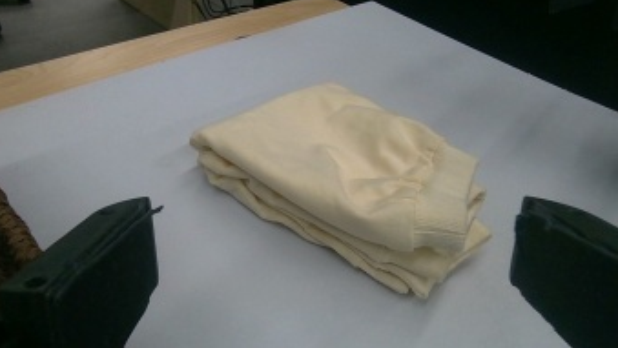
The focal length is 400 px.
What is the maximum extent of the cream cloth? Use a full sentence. Based on the photo, the length of the cream cloth is estimated at 197 millimetres.
